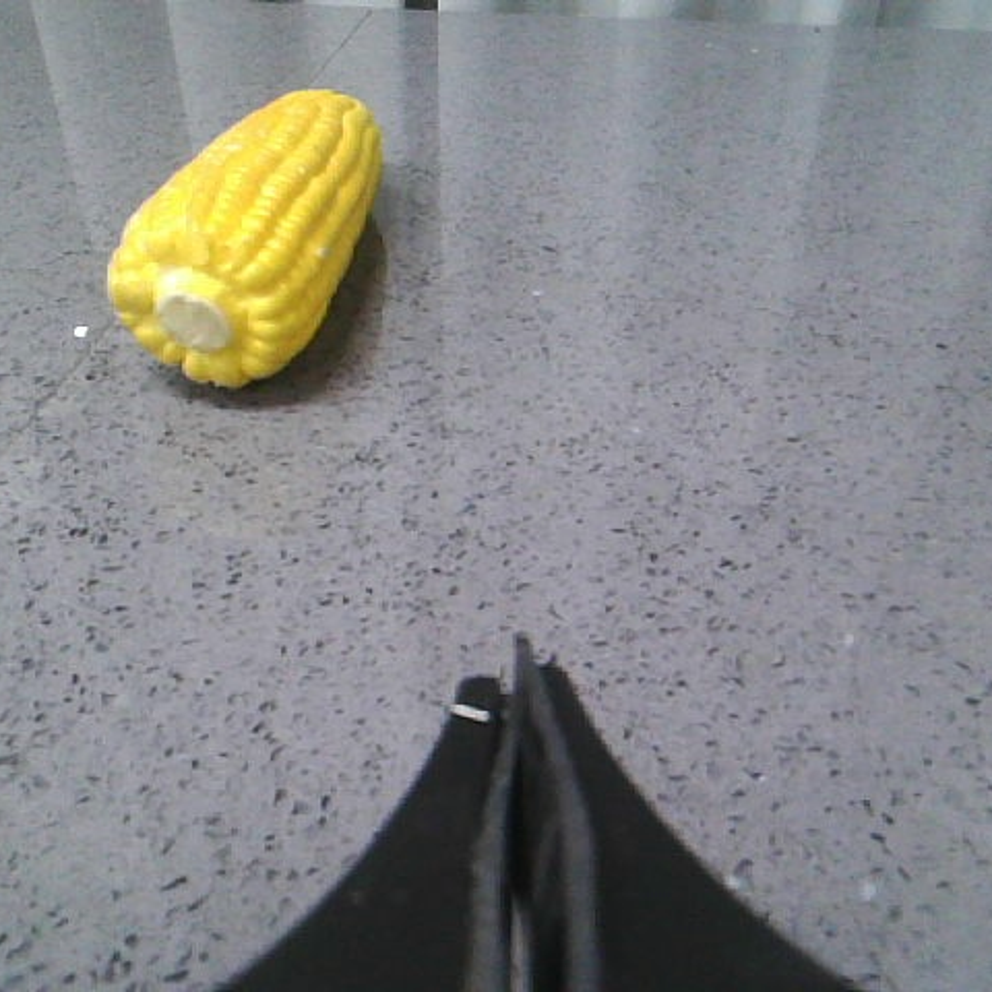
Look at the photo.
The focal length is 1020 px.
Which horizontal and vertical shift centers the end effector on the corn?
A. right 6.3 cm, down 3.8 cm B. left 6.3 cm, down 3.8 cm C. left 6.3 cm, up 3.8 cm D. right 6.3 cm, up 3.8 cm
C

how far is the corn in front of gripper along the direction its pointing
A. 8.6 cm B. 5.1 cm C. 24.4 cm D. 14.5 cm
D

